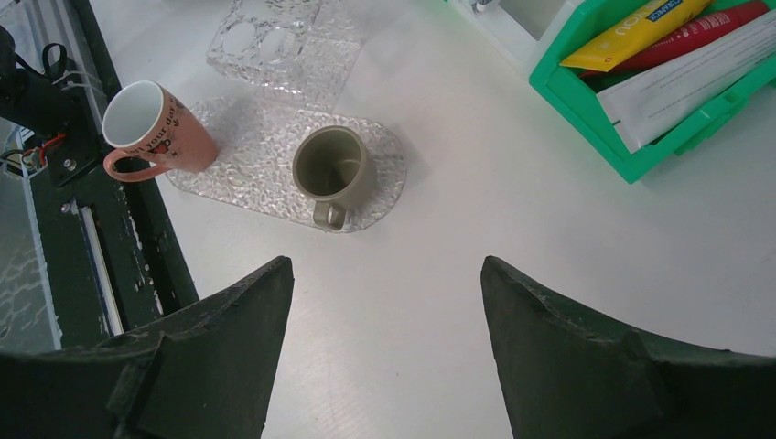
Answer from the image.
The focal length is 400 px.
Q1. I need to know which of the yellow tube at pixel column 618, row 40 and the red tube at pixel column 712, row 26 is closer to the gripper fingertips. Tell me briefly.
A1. the yellow tube

